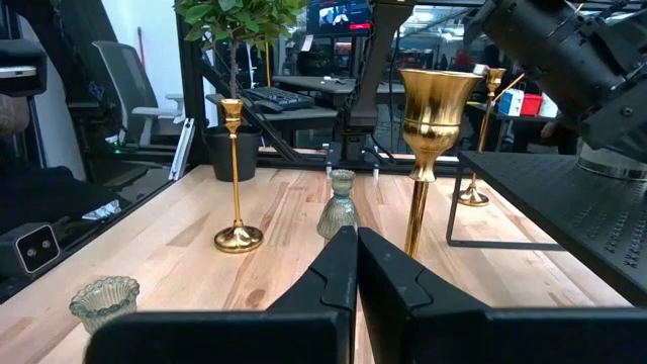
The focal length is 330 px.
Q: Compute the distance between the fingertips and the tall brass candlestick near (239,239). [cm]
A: 37.3 cm
